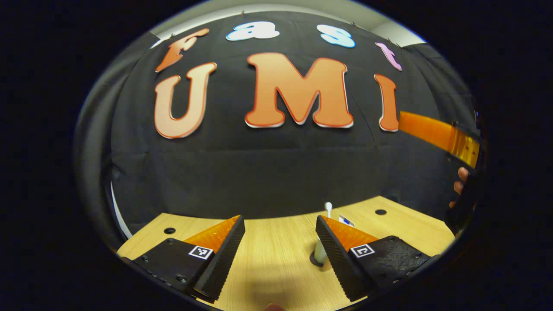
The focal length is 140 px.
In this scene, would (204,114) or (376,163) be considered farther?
(376,163)

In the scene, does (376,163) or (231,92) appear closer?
(231,92)

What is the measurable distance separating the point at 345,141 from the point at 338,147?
0.097ft

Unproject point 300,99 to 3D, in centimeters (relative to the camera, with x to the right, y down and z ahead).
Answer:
(6.6, -17.3, 33.3)

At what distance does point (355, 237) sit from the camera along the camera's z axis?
0.245ft

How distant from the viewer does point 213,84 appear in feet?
0.989

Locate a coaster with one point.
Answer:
[313,261]

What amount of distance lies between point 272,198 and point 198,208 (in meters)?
0.251

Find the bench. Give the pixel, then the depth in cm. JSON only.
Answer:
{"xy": [276, 254], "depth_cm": 25.1}

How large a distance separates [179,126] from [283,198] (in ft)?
1.266

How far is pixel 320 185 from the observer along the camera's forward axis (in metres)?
0.383

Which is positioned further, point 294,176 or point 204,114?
point 294,176

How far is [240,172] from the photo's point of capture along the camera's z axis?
370 millimetres

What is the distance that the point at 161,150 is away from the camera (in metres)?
0.313

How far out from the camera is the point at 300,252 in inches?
9.96

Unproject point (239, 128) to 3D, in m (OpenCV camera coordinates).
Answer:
(-0.094, -0.085, 0.339)

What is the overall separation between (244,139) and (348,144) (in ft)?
0.945

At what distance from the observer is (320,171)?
37.7 cm

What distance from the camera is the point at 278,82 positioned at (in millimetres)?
319
